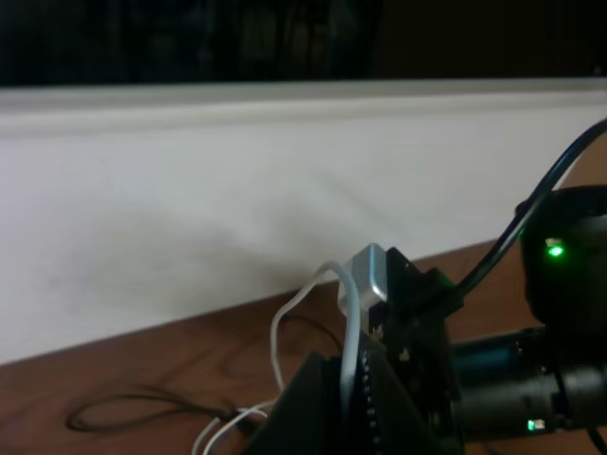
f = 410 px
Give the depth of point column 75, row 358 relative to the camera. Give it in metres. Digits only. 0.627
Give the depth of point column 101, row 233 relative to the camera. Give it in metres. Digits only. 0.517
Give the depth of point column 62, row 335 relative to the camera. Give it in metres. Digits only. 0.616
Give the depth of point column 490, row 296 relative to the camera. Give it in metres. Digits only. 0.815
